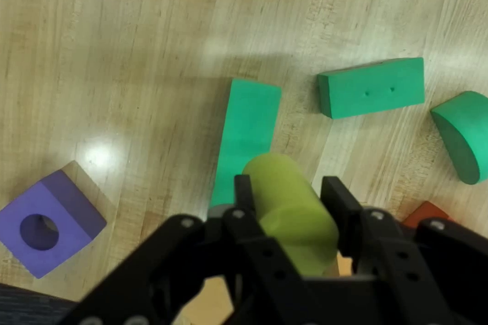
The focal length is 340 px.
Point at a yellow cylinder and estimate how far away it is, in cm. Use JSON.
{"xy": [293, 201], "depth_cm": 14.6}
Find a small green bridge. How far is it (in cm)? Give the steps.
Location: (374, 89)
Edge pixels: (367, 64), (376, 111)
Size in pixels = √((376 - 367)² + (111 - 64)²) = 48 px
Actual size ≈ 4.0 cm
Depth = focal length · actual size / size in pixels = 340 · 4.0 / 48 = 28.3 cm
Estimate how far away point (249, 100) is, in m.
0.242
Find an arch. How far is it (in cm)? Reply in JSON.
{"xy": [249, 124], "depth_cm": 24.6}
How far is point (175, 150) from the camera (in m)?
0.336
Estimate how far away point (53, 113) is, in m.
0.334
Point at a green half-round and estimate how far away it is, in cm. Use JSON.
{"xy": [476, 137], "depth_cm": 27.6}
